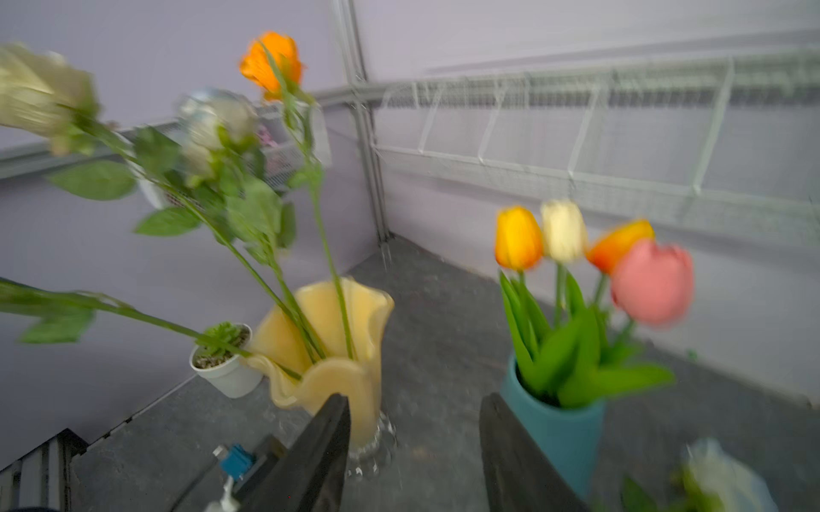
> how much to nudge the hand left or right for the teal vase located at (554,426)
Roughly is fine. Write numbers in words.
Right: one hundred two millimetres.
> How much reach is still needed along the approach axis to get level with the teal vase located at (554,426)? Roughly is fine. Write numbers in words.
Seventy millimetres.
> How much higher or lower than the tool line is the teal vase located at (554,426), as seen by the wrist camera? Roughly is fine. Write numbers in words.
Down: one hundred ten millimetres.
